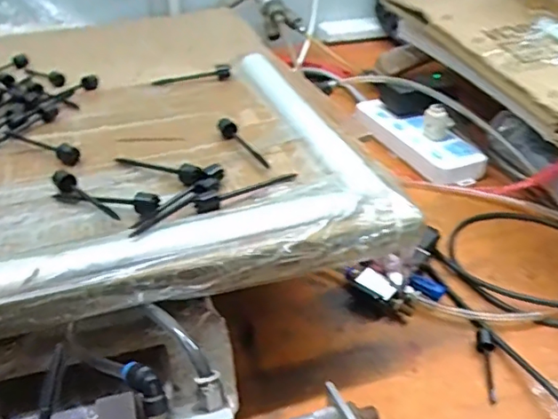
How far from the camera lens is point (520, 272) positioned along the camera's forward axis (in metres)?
0.534

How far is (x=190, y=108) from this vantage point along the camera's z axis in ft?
1.805

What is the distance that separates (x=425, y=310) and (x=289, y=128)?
0.662 feet

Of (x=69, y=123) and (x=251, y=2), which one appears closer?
(x=69, y=123)

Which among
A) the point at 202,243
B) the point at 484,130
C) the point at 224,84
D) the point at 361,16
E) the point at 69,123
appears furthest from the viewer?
the point at 361,16

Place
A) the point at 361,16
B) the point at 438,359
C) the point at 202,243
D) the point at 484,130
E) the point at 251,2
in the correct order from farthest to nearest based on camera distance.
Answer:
the point at 361,16 > the point at 251,2 > the point at 484,130 > the point at 438,359 > the point at 202,243

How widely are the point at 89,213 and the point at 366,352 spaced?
9.82 inches

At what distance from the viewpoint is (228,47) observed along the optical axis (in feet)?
2.249

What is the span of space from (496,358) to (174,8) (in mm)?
834

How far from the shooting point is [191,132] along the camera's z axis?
0.511 metres

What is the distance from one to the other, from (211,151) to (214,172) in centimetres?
5.6

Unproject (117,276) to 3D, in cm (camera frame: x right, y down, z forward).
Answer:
(-9.8, 4.1, 33.8)

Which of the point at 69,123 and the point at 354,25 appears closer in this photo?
the point at 69,123

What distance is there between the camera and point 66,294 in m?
0.332

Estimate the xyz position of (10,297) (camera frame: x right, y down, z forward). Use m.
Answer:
(-0.158, 0.052, 0.325)

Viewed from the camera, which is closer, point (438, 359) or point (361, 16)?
point (438, 359)

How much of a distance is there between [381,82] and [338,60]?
0.941 ft

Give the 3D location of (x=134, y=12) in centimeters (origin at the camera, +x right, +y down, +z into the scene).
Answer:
(-25.8, -35.1, 98.9)

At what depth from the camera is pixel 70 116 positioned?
53.3 centimetres

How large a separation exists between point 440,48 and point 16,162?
1.858 feet

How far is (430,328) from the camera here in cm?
47.9

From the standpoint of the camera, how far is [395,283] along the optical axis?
0.499 metres

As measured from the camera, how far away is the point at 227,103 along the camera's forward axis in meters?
0.553
